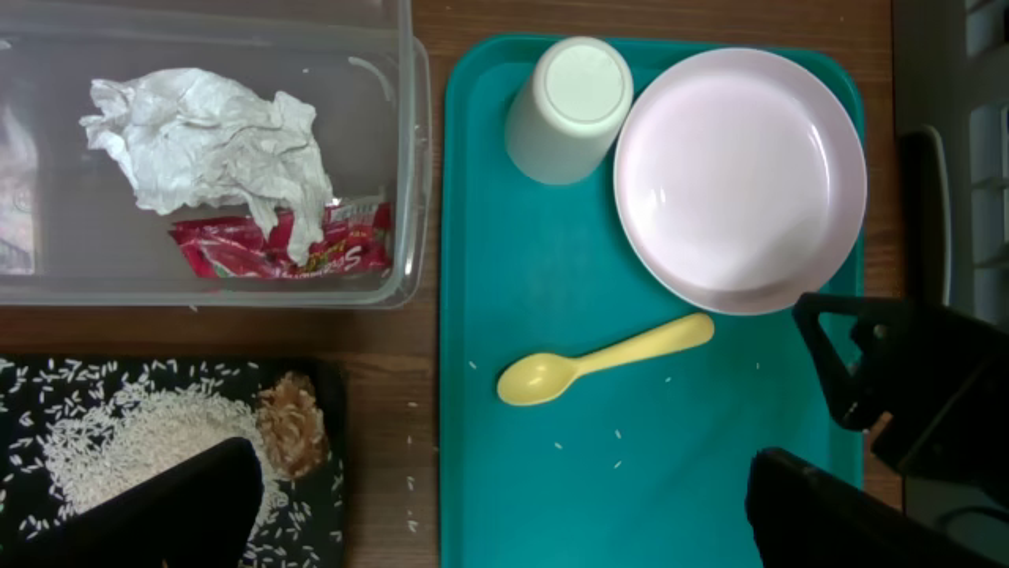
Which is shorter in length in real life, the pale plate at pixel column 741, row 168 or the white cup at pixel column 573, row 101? The white cup
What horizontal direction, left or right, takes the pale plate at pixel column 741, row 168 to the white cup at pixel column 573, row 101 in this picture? Left
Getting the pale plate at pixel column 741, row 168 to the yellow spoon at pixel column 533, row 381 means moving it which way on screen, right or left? Left
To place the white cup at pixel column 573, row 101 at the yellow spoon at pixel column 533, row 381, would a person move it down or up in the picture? Down
